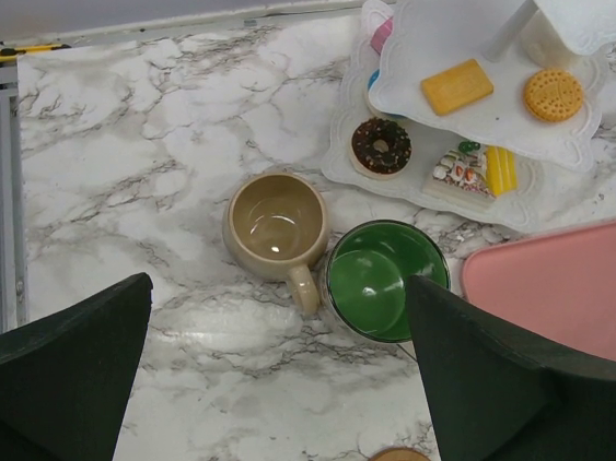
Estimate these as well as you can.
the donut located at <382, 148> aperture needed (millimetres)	66
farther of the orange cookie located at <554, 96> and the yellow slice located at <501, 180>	yellow slice
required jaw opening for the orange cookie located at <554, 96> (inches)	1.9
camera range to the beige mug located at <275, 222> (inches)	17.6
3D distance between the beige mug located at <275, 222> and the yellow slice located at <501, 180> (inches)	10.1
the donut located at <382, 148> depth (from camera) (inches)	18.5
